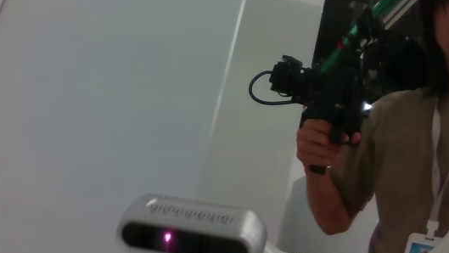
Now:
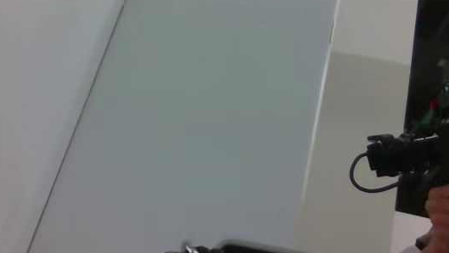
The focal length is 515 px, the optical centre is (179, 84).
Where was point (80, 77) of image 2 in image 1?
out of view
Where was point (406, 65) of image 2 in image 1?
[319, 7]
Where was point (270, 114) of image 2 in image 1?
[184, 54]
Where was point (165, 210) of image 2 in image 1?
[75, 147]
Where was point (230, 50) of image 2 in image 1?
out of view
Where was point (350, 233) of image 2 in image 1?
[255, 165]
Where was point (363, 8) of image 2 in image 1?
out of view
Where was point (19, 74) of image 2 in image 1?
out of view
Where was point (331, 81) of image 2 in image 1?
[249, 19]
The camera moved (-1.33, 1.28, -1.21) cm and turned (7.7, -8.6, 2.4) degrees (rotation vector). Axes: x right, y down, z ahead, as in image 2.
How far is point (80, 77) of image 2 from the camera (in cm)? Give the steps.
Same point in image 1: out of view, so can't triangulate
Estimated depth ≈ 87.6 cm
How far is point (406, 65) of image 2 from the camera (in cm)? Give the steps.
Same point in image 1: (319, 7)
Lens distortion: small
With the camera's turn undone = (319, 7) rotated by (-7.7, 8.6, -2.4) degrees = (402, 67)
Disparity in x = 402 − 406 = -4 px, too small to triangulate
Estimated depth ≈ 211.0 cm
